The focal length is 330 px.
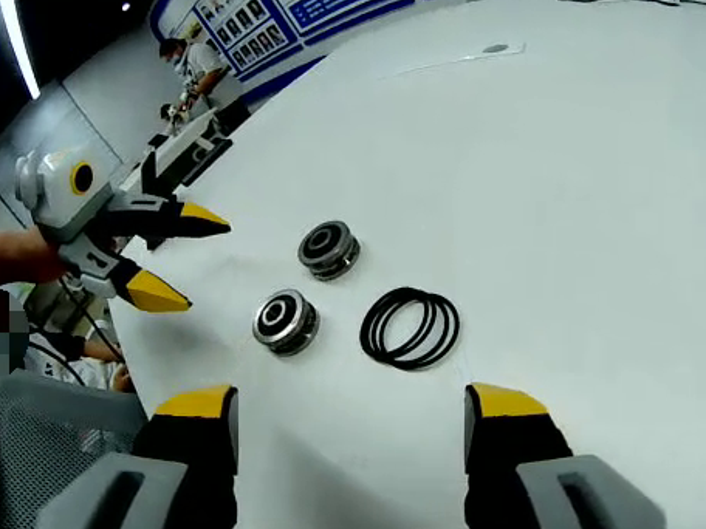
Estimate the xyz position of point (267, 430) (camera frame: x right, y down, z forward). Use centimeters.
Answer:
(-4.9, 9.8, 16.9)

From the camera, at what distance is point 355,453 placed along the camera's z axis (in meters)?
0.14

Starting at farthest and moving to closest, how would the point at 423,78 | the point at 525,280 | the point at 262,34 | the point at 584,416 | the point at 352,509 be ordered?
the point at 262,34, the point at 423,78, the point at 525,280, the point at 352,509, the point at 584,416

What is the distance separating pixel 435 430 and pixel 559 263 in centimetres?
10.3

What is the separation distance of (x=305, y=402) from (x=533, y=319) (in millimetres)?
127

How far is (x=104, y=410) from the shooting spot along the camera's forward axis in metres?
0.22

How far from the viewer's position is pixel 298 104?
0.63 meters

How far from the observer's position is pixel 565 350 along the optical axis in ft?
0.40

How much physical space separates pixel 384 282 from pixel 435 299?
1.61 inches

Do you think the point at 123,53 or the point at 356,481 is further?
the point at 123,53

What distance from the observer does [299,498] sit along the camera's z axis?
133 millimetres

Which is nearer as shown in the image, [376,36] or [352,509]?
[352,509]

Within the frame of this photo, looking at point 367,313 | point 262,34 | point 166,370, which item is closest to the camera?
point 367,313

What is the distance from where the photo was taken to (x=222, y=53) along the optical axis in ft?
9.30

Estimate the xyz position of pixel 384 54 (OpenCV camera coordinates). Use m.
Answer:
(0.069, -0.447, 0.598)

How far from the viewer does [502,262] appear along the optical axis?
16.8 cm

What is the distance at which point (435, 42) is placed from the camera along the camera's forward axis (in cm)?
51.0

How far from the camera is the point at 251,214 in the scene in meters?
0.37

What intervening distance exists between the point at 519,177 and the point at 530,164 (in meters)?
0.01

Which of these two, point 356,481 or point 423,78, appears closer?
point 356,481

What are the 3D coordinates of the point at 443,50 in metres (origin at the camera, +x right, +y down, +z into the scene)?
(0.157, -0.362, 0.458)

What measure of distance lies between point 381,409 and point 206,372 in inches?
5.83

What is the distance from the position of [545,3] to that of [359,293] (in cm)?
74.2
